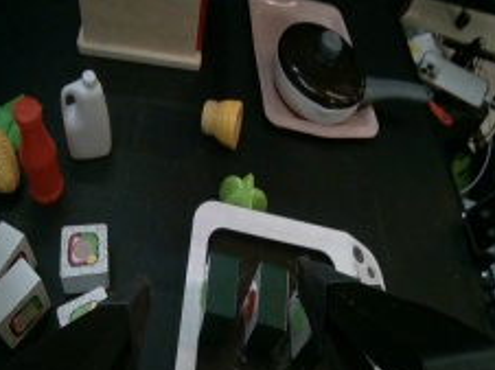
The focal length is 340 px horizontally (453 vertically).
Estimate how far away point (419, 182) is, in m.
0.402
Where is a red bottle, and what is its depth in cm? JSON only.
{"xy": [29, 143], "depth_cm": 26.3}
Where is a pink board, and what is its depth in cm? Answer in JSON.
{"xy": [268, 18], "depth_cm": 49.6}
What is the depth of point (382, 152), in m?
0.413
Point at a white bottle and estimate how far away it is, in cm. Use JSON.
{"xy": [86, 112], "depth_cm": 30.0}
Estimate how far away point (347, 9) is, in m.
0.551
